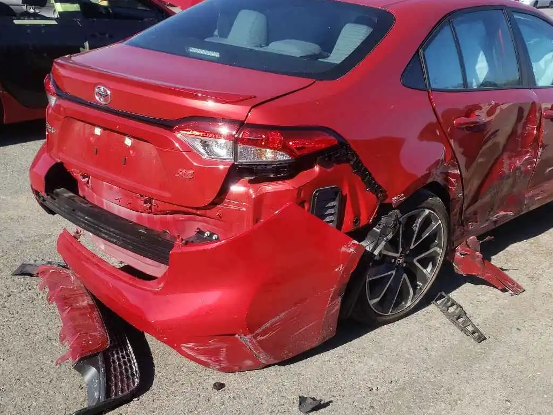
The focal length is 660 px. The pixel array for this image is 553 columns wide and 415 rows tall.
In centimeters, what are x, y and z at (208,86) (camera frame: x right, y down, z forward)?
(-28, -49, 270)

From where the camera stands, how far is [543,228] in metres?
5.06

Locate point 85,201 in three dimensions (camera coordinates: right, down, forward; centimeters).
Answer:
(-93, -3, 329)

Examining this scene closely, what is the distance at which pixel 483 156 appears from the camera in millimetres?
3622

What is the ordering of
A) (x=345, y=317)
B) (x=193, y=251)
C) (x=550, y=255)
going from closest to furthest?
(x=193, y=251) < (x=345, y=317) < (x=550, y=255)

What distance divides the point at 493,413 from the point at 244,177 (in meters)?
1.53

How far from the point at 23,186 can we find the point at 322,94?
135 inches

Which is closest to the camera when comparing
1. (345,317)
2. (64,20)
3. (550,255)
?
(345,317)

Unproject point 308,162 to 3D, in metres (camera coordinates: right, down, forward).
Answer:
(0.13, -0.18, 2.62)

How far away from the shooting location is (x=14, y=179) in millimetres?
5552

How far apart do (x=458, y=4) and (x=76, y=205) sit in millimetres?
2304

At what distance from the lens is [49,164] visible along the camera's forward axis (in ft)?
11.2

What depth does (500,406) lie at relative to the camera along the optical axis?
2.92 m

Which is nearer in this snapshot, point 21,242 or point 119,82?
point 119,82

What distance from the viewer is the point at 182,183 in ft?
8.75

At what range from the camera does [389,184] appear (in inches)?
117

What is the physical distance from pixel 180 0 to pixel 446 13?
4.90 metres

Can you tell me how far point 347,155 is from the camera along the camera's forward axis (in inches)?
108

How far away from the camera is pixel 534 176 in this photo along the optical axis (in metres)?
4.22

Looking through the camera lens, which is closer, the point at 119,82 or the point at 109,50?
the point at 119,82

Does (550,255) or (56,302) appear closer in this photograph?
(56,302)

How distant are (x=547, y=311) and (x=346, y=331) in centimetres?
126

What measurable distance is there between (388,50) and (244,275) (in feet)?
4.30
